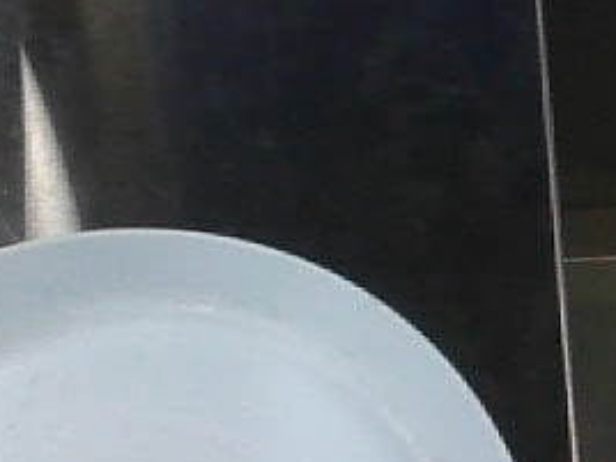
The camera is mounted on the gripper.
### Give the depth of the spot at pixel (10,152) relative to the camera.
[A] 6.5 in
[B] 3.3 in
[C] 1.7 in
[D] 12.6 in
[D]

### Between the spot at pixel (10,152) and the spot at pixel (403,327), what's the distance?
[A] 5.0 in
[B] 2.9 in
[A]

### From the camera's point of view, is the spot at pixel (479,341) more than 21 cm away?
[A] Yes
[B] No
[A]

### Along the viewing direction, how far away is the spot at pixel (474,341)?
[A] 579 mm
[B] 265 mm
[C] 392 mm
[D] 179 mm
[B]

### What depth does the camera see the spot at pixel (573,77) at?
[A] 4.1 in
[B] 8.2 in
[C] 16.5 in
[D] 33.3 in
[D]

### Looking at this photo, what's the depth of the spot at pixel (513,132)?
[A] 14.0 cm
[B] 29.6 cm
[B]

